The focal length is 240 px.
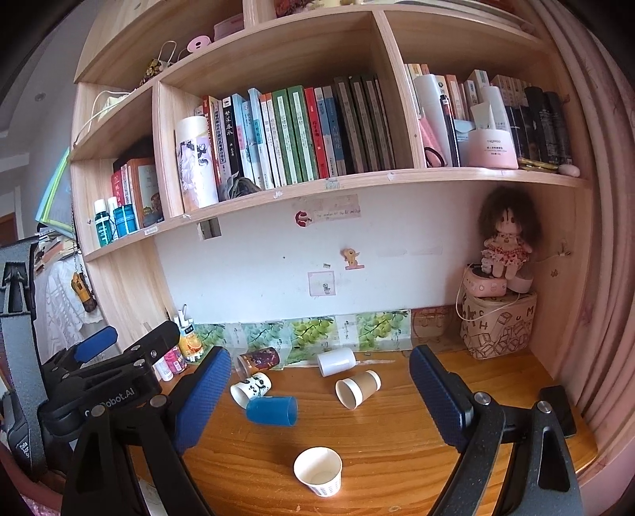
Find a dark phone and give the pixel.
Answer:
(558,409)

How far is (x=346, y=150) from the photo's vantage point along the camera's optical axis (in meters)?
0.41

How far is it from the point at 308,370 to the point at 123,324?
22.22 inches

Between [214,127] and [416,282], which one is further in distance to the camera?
[416,282]

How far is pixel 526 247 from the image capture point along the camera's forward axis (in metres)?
0.43

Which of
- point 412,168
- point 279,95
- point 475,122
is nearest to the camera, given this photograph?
point 412,168

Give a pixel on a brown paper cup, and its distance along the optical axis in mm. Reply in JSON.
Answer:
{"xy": [357, 389], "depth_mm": 463}

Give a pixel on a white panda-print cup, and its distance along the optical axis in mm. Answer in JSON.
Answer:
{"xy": [250, 389], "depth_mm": 509}

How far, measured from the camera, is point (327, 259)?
2.104 feet

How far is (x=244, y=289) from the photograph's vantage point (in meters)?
0.71

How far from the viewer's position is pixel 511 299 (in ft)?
1.52

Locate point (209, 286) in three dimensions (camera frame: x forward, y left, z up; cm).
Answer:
(72.3, 35.6, -1.9)

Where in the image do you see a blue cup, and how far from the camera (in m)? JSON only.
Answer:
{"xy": [272, 411], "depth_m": 0.445}

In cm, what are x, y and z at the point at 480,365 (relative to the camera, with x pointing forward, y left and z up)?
(50.1, -40.5, -21.6)

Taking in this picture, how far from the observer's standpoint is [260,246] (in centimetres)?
65.4

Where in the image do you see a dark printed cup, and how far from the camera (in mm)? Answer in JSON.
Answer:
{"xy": [258, 359], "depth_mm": 612}

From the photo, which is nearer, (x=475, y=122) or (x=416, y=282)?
(x=475, y=122)

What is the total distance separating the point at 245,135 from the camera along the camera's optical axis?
0.41 metres

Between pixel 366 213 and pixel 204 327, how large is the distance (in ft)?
2.14

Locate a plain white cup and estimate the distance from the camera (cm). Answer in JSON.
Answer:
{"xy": [336, 361], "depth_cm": 58.7}

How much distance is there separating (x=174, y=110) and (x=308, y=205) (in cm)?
39.6

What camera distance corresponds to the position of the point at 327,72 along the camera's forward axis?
39.2 cm

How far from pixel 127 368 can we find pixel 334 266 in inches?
22.48
